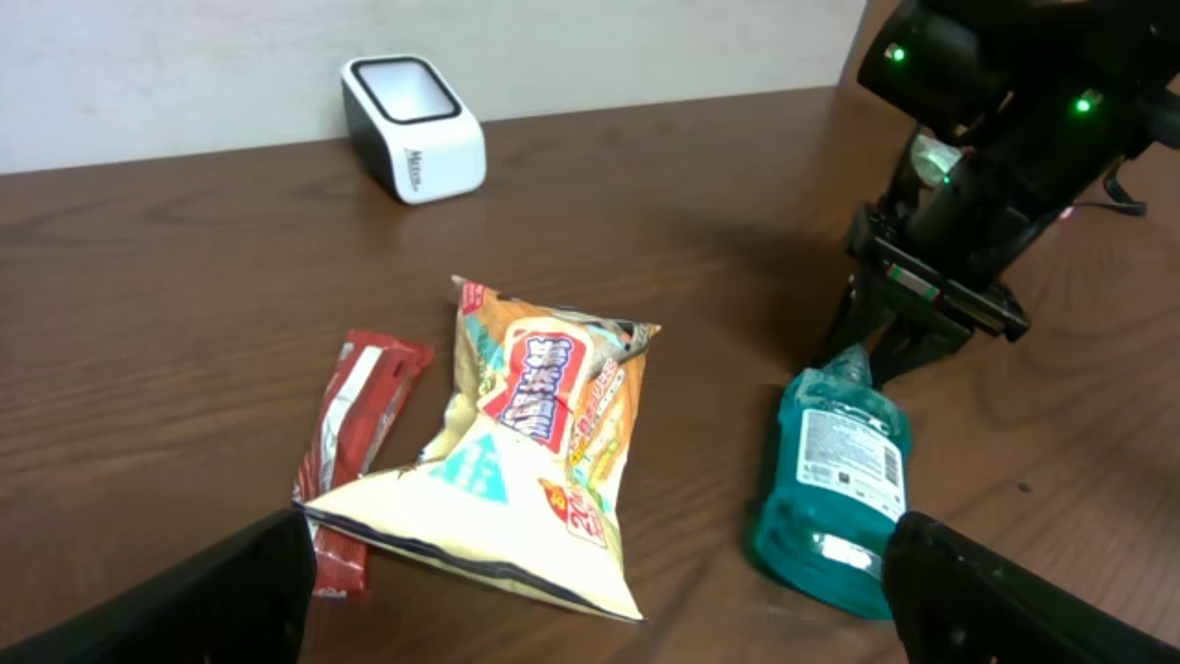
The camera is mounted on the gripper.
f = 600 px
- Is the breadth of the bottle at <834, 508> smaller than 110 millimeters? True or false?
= true
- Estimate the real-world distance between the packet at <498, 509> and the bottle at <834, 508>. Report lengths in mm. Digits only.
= 146
